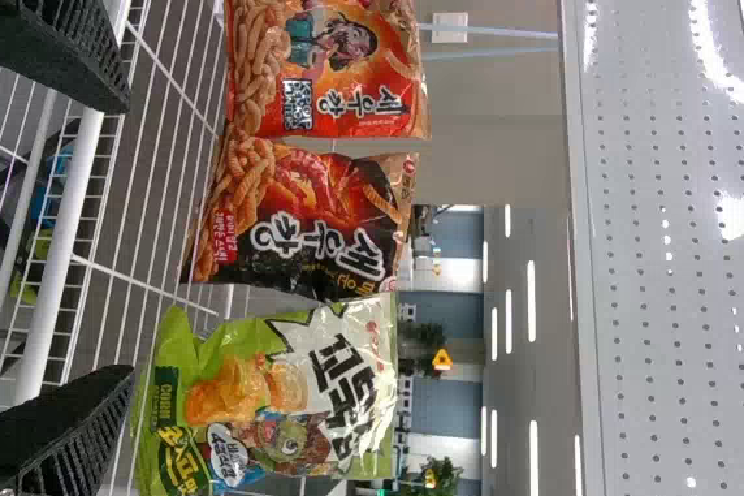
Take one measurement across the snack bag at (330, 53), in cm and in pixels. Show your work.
Actual size ≈ 19.3 cm
Edges: (229, 53), (418, 54)
Size in the image = √((418 - 229)² + (54 - 53)²) = 189 px
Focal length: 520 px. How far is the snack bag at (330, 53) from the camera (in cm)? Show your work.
Depth = focal length × actual size / size in the image = 520 × 19.3 / 189 = 53.1 cm
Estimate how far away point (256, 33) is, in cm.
49.7
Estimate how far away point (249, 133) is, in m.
0.528
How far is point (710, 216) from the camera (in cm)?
49.1
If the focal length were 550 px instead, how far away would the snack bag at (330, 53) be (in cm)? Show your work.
Depth = focal length × actual size / size in the image = 550 × 19.3 / 189 = 56.2 cm
